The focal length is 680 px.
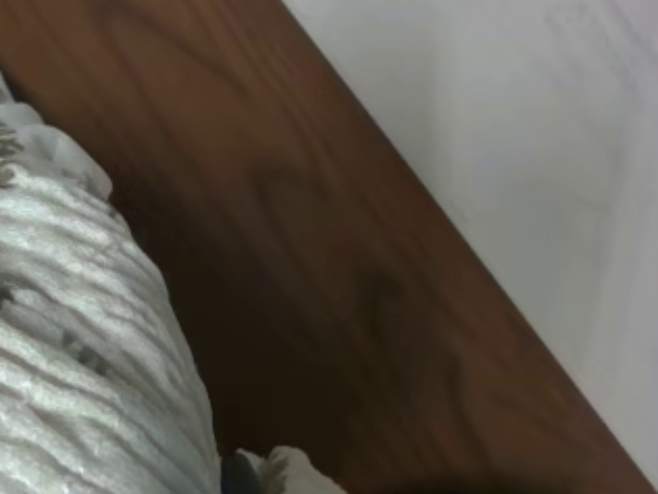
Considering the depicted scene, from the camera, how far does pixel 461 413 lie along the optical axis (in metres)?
0.450

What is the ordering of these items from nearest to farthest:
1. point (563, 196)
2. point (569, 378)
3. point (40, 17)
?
1. point (40, 17)
2. point (563, 196)
3. point (569, 378)

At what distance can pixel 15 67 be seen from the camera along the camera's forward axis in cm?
33.2

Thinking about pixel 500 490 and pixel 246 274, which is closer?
pixel 246 274

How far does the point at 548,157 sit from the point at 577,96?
41mm

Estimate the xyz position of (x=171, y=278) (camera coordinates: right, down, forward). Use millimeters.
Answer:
(-85, 17, 356)

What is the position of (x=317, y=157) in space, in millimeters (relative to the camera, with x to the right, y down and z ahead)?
(-9, -56, 431)

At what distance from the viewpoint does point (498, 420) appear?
0.467 meters

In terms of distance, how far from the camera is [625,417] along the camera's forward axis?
504 mm

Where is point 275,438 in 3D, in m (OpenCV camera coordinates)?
(-0.030, 0.105, 0.370)

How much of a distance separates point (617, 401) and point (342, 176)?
245 millimetres

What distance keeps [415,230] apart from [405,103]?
0.083 meters

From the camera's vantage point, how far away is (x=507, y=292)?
0.493 metres

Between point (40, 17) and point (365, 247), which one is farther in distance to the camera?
point (365, 247)

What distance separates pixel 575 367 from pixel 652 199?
0.154 m

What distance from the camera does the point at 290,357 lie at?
38.7 cm

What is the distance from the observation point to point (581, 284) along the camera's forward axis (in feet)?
1.485

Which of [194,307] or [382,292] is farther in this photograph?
[382,292]

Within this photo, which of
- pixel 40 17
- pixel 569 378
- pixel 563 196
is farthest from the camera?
pixel 569 378

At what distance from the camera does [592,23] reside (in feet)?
1.145

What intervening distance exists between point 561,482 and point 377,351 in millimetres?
167

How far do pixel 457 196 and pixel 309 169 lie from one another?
10.1 centimetres

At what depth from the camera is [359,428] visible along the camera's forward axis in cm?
40.3
